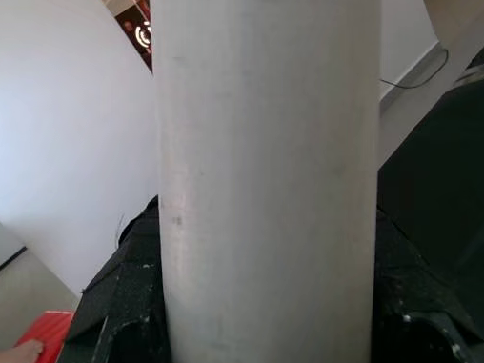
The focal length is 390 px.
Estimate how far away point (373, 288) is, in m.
0.063
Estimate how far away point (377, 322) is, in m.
0.062
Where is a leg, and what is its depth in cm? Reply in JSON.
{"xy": [269, 172], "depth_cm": 5.3}
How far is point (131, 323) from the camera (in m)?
0.058
